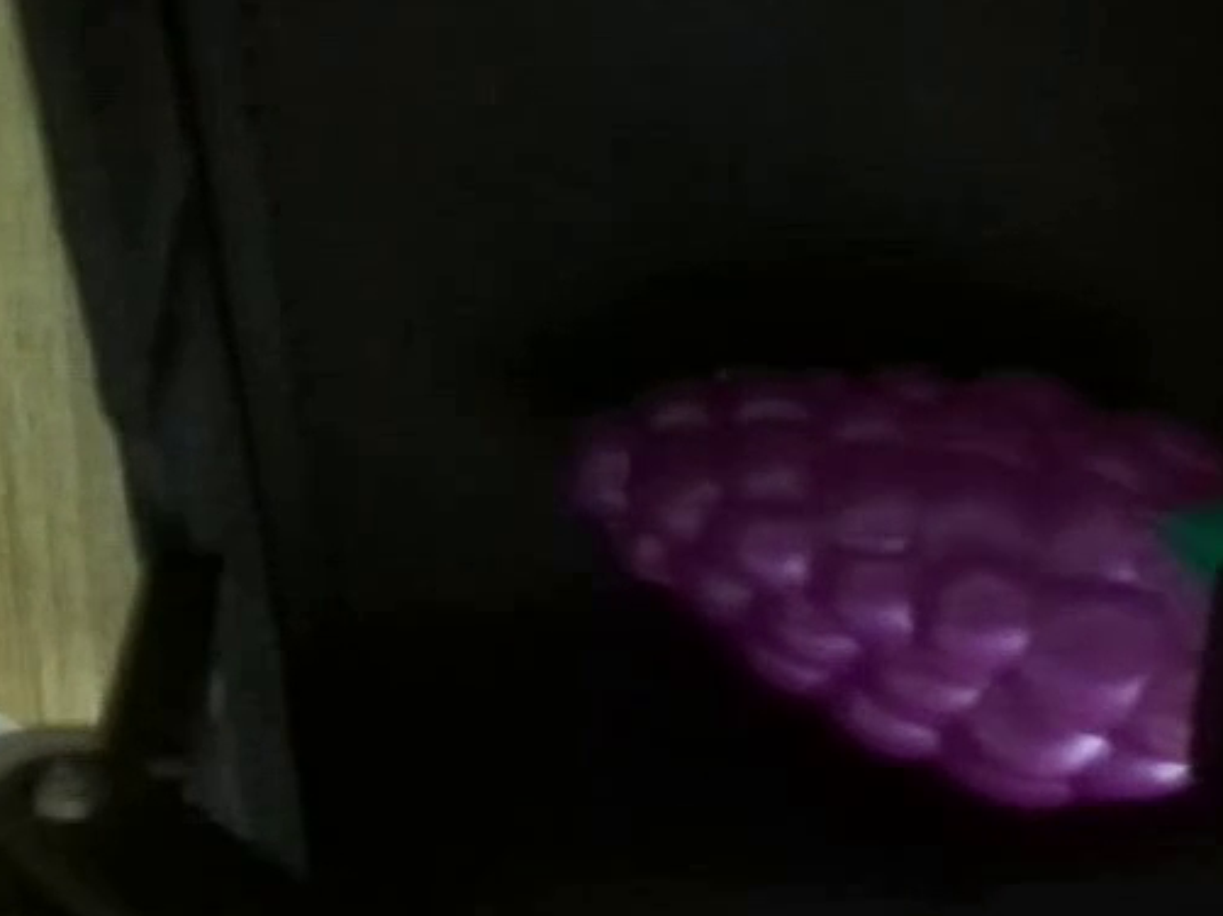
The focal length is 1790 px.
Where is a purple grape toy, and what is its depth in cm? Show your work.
Position in the image: (909, 593)
Edge pixels: (850, 745), (943, 376)
Apparent size = sqrt((943 - 850)^2 + (745 - 376)^2) = 381 px
Actual size ≈ 4.2 cm
Depth = focal length * actual size / apparent size = 1790 * 4.2 / 381 = 19.7 cm
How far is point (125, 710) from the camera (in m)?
0.127
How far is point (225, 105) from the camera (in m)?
0.201
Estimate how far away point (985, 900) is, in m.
0.193
